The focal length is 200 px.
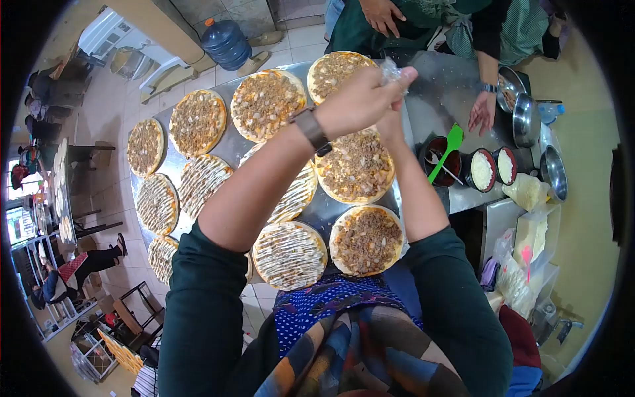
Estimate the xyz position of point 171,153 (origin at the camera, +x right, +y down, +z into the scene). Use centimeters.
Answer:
(-45.3, -13.2, 50.4)

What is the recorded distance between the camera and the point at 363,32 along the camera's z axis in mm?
472

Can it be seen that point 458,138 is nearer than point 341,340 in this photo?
No

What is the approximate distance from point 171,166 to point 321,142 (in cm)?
55.7

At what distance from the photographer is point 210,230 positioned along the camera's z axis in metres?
0.20

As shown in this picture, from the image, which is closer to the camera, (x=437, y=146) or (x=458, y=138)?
(x=458, y=138)

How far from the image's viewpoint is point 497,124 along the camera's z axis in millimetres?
543

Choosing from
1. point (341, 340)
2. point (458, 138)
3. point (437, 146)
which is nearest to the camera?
point (341, 340)

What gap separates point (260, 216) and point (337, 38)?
0.68m

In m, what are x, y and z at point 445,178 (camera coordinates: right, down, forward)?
(0.384, -0.052, 0.518)

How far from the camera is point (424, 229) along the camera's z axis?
309mm

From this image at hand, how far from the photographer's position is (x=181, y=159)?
50.4 centimetres

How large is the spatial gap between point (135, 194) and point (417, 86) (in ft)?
3.39

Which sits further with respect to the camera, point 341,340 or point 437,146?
point 437,146

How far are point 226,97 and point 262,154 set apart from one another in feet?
1.41

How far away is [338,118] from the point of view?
7.16 inches

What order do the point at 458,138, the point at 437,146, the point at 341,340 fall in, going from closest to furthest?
the point at 341,340 < the point at 458,138 < the point at 437,146

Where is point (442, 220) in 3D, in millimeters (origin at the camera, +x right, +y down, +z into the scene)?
(218, 43, 301)

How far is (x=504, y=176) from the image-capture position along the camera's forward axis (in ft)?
1.58

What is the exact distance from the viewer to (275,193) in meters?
0.21

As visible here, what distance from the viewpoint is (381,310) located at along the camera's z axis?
20.1 centimetres

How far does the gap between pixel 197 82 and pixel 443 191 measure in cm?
173.7

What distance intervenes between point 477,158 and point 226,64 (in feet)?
5.16
